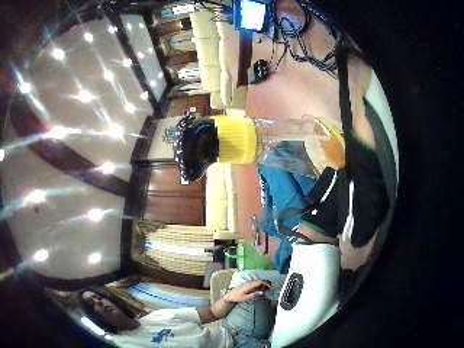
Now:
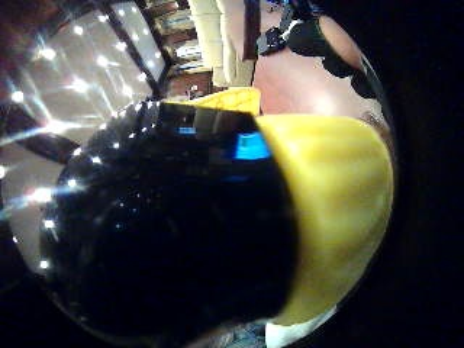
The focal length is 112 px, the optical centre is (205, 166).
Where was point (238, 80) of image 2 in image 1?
[233, 104]
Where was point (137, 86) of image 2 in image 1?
[139, 104]
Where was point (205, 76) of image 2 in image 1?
[203, 98]
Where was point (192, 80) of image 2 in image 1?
[191, 102]
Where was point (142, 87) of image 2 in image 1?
[144, 106]
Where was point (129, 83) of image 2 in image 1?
[132, 100]
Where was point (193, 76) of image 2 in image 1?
[192, 97]
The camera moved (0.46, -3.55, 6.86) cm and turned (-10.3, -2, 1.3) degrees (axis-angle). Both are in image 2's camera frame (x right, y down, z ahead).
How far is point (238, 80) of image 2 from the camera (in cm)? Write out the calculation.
Match in image 1: (233, 104)
Lens distortion: too large to triangulate
Estimated depth ≈ 141.0 cm
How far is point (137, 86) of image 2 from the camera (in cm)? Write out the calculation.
Match in image 1: (139, 104)
Lens distortion: too large to triangulate
Estimated depth ≈ 307.1 cm
